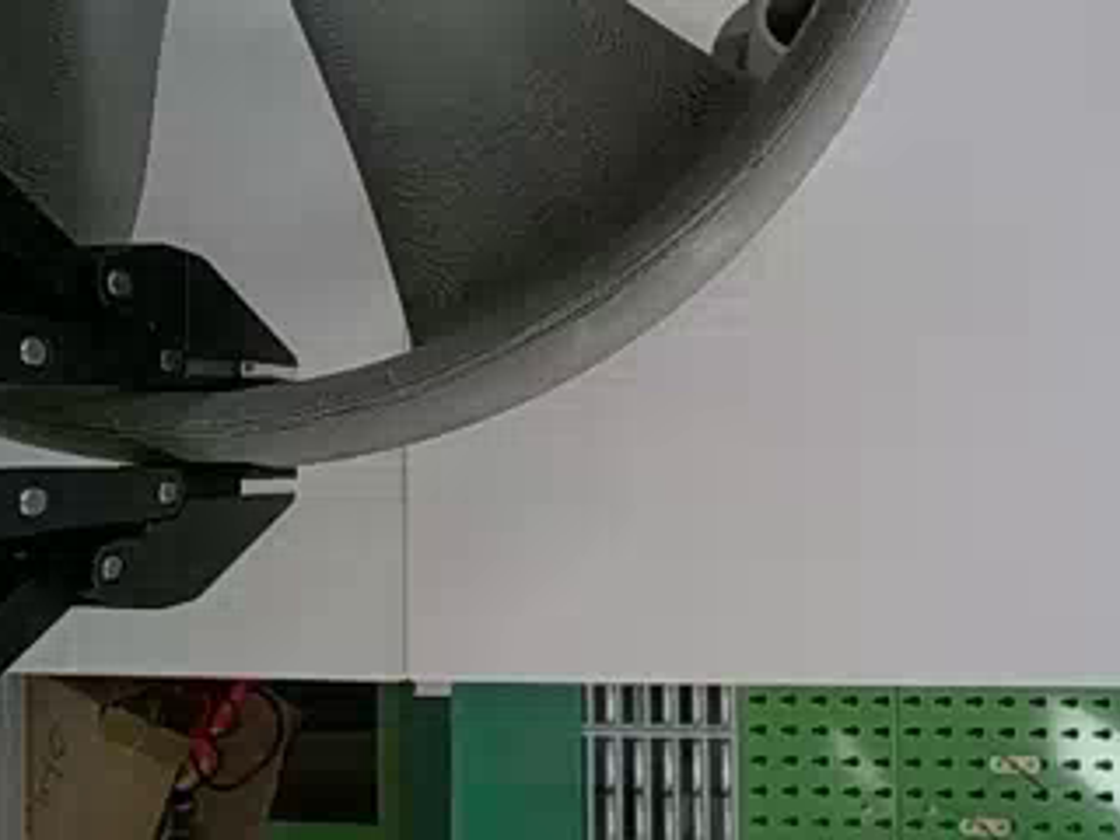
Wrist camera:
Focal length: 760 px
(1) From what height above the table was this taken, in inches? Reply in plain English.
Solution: It's 16.0 inches up.
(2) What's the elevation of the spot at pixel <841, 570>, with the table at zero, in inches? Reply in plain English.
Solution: Its height is 0.0 inches.
